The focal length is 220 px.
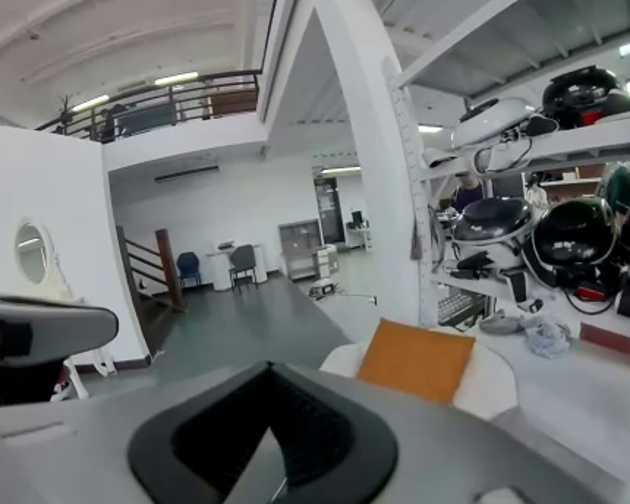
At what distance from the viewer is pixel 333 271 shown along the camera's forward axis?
4707 mm

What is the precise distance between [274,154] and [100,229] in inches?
136.56

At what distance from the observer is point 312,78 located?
1918mm

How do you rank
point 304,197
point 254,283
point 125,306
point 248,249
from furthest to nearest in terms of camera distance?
point 304,197 > point 254,283 > point 248,249 > point 125,306

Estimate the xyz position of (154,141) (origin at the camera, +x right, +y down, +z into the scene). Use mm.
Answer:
(-2202, -1614, 2432)

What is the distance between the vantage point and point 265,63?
184.6cm

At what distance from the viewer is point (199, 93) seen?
2756 millimetres

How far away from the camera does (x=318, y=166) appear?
4.81 metres

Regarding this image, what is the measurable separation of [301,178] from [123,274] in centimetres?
370.7

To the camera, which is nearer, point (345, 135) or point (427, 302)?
point (427, 302)

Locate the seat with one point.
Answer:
(497, 390)

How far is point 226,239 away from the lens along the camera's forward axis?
3.95 m

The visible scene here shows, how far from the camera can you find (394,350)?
0.81 m

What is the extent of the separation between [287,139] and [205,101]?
1504 millimetres

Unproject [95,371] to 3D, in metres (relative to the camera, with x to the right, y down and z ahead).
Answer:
(-1.932, 1.106, 1.248)

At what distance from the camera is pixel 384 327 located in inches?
36.17

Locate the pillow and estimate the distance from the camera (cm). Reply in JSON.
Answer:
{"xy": [416, 359], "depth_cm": 73.1}

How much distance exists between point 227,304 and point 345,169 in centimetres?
392.4

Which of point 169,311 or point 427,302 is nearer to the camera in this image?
point 427,302
